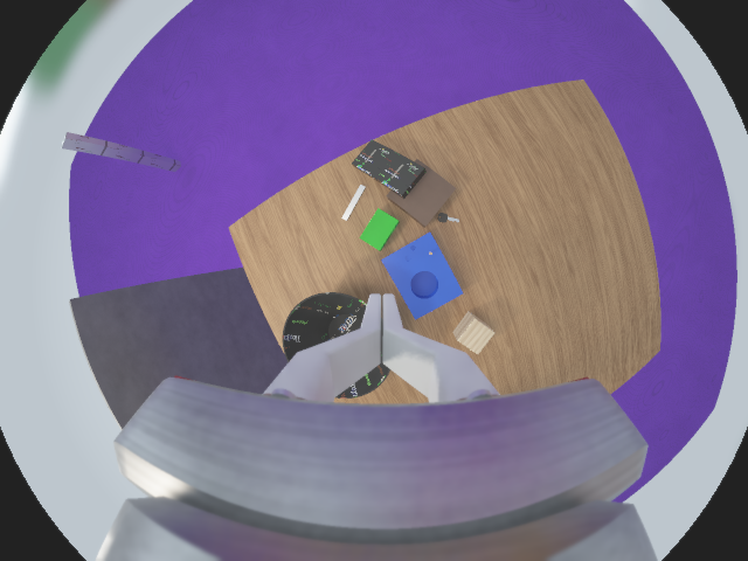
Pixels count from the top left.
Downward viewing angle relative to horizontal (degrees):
79°
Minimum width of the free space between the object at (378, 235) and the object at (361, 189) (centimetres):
4 cm
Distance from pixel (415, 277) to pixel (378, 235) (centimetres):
11 cm
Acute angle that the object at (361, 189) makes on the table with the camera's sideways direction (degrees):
61°
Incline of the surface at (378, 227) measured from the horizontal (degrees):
0°
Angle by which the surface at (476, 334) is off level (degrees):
0°
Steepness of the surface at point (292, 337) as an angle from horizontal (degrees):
64°
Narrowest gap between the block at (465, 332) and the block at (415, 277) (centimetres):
4 cm
